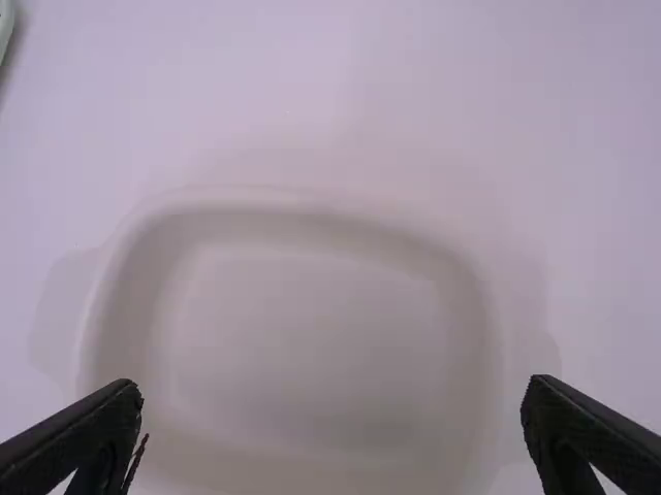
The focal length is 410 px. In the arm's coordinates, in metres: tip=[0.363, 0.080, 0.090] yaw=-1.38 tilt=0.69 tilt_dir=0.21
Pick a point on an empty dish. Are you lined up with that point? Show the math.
Empty dish: pixel (309, 330)
Where the gripper would land if lowered straight down: (339, 371)
Offset right in the picture ≈ -0.016 m
Offset up in the picture ≈ 0.021 m
Picture right, in the arm's axes = (cos(yaw), sin(yaw)) = (cos(-1.38), sin(-1.38)) = (0.190, -0.982)
Picture up, in the arm's axes = (-sin(yaw), cos(yaw)) = (0.982, 0.190)
Move = offset right · picture right + offset up · picture up = -0.016 · (0.190, -0.982) + 0.021 · (0.982, 0.190) = (0.018, 0.020) m
Target = tip + move = (0.363, 0.080) + (0.018, 0.020) = (0.381, 0.100) m
Distance to move = √(0.018² + 0.020²) = 0.027 m
Lined up (within 0.02 m)? 0.027 ≥ 0.02, so no
